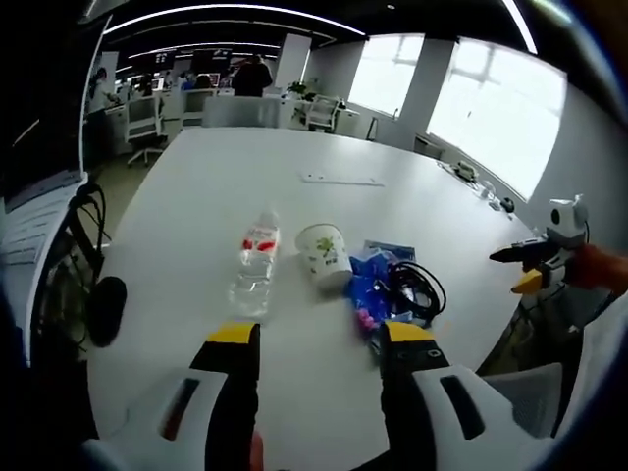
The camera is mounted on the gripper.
Operator: What depth direction, closer to the camera or farther from it, takes the thin flat strip to the white paper cup?
Robot: closer
Operator: Is the white paper cup narrower than a width of 9 cm?
Robot: yes
Operator: To place the thin flat strip at the white paper cup, would a person move it down or up in the picture?
Robot: down
